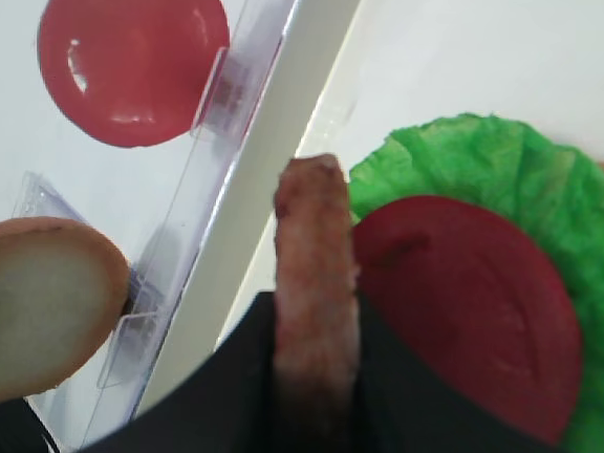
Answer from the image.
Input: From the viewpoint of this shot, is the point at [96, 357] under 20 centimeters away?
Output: No
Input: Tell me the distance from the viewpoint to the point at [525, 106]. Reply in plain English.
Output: Its depth is about 15.3 centimeters.
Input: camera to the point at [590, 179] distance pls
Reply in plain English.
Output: It's 12.4 centimeters away.
